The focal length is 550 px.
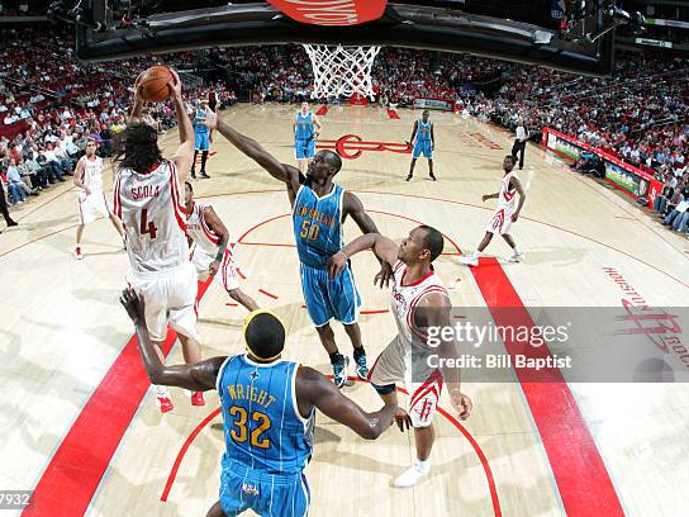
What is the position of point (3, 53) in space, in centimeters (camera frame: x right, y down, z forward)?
(-1398, -838, 2240)

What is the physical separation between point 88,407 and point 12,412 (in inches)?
23.9

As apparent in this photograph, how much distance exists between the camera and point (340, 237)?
14.7 ft

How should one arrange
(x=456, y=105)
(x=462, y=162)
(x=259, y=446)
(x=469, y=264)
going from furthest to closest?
(x=456, y=105), (x=462, y=162), (x=469, y=264), (x=259, y=446)

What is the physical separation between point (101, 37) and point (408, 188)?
7625mm

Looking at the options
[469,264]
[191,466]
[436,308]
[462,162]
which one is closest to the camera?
[436,308]

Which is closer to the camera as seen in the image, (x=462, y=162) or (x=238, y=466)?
(x=238, y=466)

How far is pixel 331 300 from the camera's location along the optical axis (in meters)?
4.64

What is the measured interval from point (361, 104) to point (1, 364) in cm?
2148

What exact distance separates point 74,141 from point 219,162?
3393 millimetres

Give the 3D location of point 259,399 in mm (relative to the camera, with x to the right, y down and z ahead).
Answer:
(-383, 632, 2453)

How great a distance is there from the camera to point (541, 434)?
4578 mm

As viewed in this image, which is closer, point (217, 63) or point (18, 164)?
point (18, 164)

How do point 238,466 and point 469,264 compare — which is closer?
point 238,466

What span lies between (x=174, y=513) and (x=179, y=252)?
1.75 m

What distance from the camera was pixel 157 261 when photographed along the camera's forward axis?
3699 millimetres

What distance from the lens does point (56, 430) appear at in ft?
14.5

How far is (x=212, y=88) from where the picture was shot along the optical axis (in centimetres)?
2524

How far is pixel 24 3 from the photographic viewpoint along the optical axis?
27.6 meters

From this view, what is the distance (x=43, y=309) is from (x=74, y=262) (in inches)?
55.4

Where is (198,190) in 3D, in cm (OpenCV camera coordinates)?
(-291, -135, 1089)

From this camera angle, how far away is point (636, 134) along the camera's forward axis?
19.2 meters

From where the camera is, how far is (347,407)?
2418 millimetres
